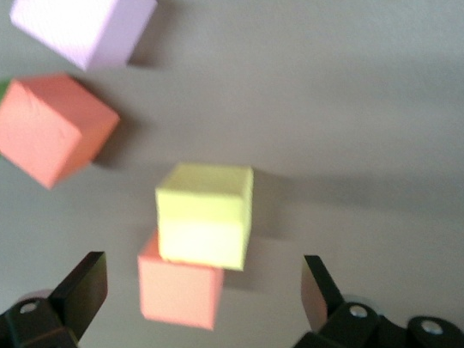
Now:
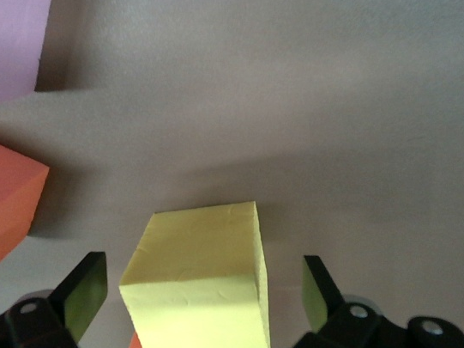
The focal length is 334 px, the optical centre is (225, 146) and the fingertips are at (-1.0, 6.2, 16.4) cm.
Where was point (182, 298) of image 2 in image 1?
[194, 208]
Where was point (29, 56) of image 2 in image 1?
[128, 42]
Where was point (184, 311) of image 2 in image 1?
[194, 218]
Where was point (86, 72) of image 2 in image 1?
[161, 61]
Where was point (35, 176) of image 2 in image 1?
[111, 118]
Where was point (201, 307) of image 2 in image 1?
[206, 218]
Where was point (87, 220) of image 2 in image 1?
[135, 160]
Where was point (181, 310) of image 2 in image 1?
[192, 217]
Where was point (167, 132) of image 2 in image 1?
[205, 109]
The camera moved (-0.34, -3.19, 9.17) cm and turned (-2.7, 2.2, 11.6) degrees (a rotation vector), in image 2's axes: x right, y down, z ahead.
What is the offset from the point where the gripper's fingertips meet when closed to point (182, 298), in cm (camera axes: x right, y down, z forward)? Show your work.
Same point in image 1: (194, 208)
Lens distortion: small
Without the rotation = (194, 208) rotated by (2.7, -2.2, -11.6) degrees = (193, 198)
Disparity in y = 198 − 298 = -100 px
Pixels from centre = 198 − 146 = 52 px
Depth = (focal length × move down − pixels from centre × move ahead) ÷ disparity = (334 × (-3.19) − 52 × 9.17) ÷ (-100) = (-1065.46 − 476.84) ÷ (-100) = -1542.3 ÷ (-100) = 15.4 cm
Right of the camera = (x − centre x) × depth ÷ focal length = (182 − 225) × 15.4 ÷ 334 = -2.0 cm
Down from the camera = (y − centre y) × depth ÷ focal length = (298 − 146) × 15.4 ÷ 334 = 7.0 cm
From the fingertips = (right, down, depth) − fingertips = (-2.0, 7.0, 15.4) − (-1.0, 6.2, 16.4) = (-1.0, 0.8, -1.0) cm
Between the fingers? yes
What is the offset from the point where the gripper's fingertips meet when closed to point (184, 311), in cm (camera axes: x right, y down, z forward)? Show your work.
Same point in image 1: (194, 218)
Lens distortion: small
Without the rotation = (194, 218) rotated by (2.7, -2.2, -11.6) degrees = (195, 208)
Disparity in y = 208 − 311 = -103 px
Pixels from centre = 208 − 146 = 62 px
Depth = (focal length × move down − pixels from centre × move ahead) ÷ disparity = (334 × (-3.19) − 62 × 9.17) ÷ (-103) = (-1065.46 − 568.54) ÷ (-103) = -1634 ÷ (-103) = 15.9 cm
Right of the camera = (x − centre x) × depth ÷ focal length = (184 − 225) × 15.9 ÷ 334 = -2.0 cm
Down from the camera = (y − centre y) × depth ÷ focal length = (311 − 146) × 15.9 ÷ 334 = 7.9 cm
From the fingertips = (right, down, depth) − fingertips = (-2.0, 7.9, 15.9) − (-1.0, 6.2, 16.4) = (-1.0, 1.7, -0.5) cm
Between the fingers? maybe
